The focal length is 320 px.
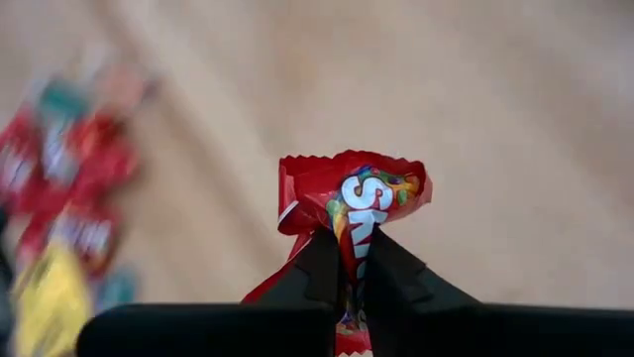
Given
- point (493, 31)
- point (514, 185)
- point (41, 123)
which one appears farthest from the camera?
point (41, 123)

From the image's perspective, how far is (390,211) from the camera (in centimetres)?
8.8

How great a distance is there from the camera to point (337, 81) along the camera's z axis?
0.790 feet

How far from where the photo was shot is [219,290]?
0.739ft

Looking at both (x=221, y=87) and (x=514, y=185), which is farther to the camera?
(x=221, y=87)

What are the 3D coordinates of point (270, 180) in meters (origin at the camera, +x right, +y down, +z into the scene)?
(-0.034, 0.000, 0.235)

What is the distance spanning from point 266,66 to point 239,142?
64 millimetres

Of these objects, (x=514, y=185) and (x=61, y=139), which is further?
(x=61, y=139)

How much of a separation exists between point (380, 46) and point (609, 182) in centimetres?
17.4

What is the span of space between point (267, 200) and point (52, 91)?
0.22 meters

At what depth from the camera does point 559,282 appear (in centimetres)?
19.1

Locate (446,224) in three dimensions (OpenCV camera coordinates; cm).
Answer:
(8.4, 2.9, 20.9)

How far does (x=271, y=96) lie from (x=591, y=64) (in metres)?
0.22

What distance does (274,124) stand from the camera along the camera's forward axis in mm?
243

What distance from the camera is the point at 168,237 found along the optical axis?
0.787 ft

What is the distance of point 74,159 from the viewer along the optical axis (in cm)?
23.2

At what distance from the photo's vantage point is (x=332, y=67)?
0.24 m
